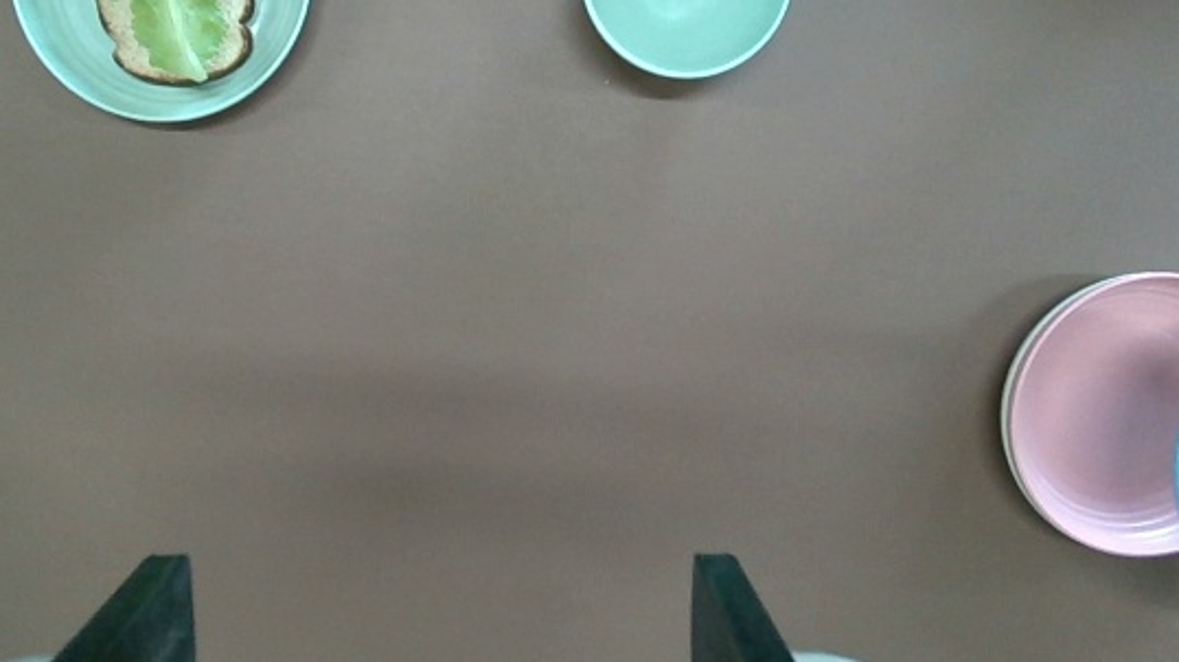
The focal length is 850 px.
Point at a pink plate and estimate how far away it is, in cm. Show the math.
Pixel: (1096, 395)
Edges: (1097, 286), (1097, 546)
Apparent size = 546 − 286 = 260 px
Physical size ≈ 18.0 cm
Depth = focal length × physical size / apparent size = 850 × 18.0 / 260 = 58.8 cm
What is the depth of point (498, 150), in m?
0.586
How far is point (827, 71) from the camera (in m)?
0.583
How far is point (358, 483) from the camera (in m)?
0.598
